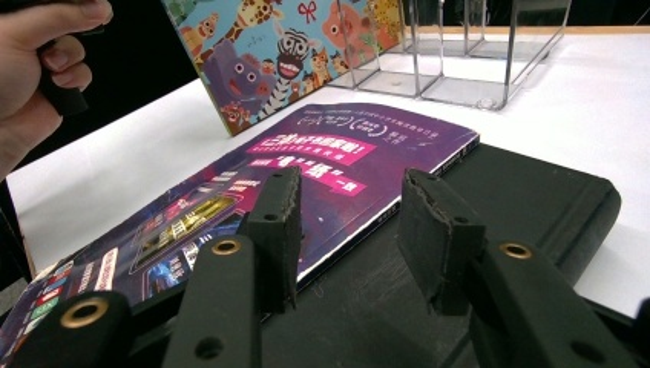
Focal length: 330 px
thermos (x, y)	not in view
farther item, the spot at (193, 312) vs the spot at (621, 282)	the spot at (621, 282)
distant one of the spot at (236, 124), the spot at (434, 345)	the spot at (236, 124)
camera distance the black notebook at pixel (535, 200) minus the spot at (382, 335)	2.9 centimetres
